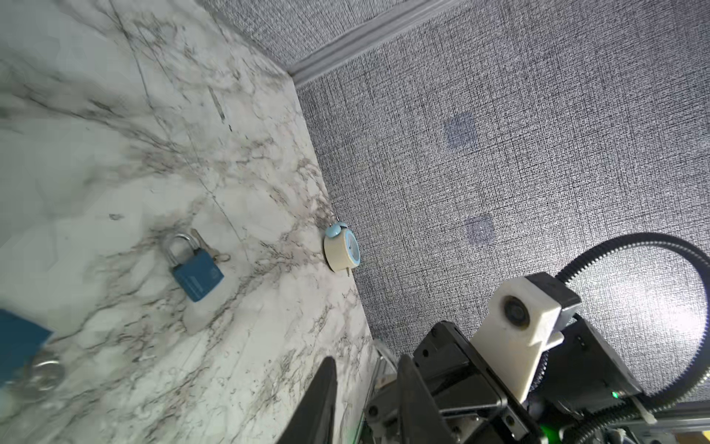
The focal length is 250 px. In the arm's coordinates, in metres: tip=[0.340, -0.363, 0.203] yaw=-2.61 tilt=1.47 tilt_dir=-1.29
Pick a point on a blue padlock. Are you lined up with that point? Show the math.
Blue padlock: pixel (198, 275)
Spot straight below the gripper: (47, 429)
Error right in the picture ≈ 0.023 m
Error up in the picture ≈ 0.113 m
Picture right, in the arm's axes = (cos(yaw), sin(yaw)) = (cos(-2.61), sin(-2.61)) = (-0.862, -0.507)
Picture up, in the arm's axes = (-sin(yaw), cos(yaw)) = (0.507, -0.862)
Move = error right × picture right + error up × picture up = 0.023 × (-0.862, -0.507) + 0.113 × (0.507, -0.862) = (0.037, -0.109) m
New position = tip + move = (0.340, -0.363) + (0.037, -0.109) = (0.377, -0.472) m
Distance to move = √(0.037² + (-0.109)²) = 0.115 m
Lined up (within 0.02 m)? 0.115 ≥ 0.02, so no
